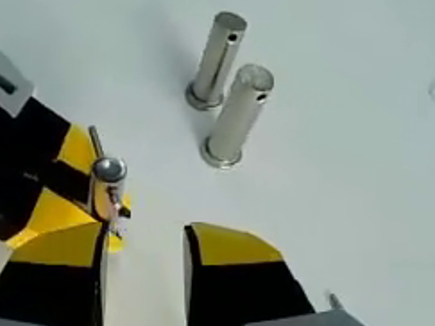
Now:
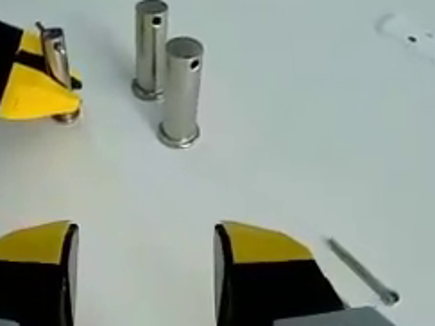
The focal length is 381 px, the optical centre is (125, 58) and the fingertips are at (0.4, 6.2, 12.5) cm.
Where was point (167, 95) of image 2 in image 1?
[223, 114]
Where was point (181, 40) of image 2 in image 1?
[254, 68]
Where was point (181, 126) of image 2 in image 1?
[227, 148]
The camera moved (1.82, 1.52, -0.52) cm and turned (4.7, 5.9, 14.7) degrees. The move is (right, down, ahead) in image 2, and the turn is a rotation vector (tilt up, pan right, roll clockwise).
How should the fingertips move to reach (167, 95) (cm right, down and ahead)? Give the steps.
Same point in image 1: (223, 114)
Lens distortion: too large to triangulate
Depth by eye ≈ 20.2 cm
Right of the camera = (x - centre x) · depth / focal length = (167 - 125) · 20.2 / 381 = 2.2 cm
Down from the camera = (y - centre y) · depth / focal length = (95 - 58) · 20.2 / 381 = 2.0 cm
Offset = (right, down, depth) - fingertips = (2.2, 2.0, 20.2) - (0.4, 6.2, 12.5) = (1.8, -4.2, 7.7) cm
Would the fingertips close on that exact spot? no
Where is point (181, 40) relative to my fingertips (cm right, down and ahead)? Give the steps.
Same point in image 1: (254, 68)
Lens distortion: too large to triangulate
Depth by eye ≈ 19.3 cm
Right of the camera = (x - centre x) · depth / focal length = (181 - 125) · 19.3 / 381 = 2.8 cm
Down from the camera = (y - centre y) · depth / focal length = (40 - 58) · 19.3 / 381 = -0.9 cm
Offset = (right, down, depth) - fingertips = (2.8, -0.9, 19.3) - (0.4, 6.2, 12.5) = (2.4, -7.1, 6.8) cm
Would the fingertips close on that exact spot? no
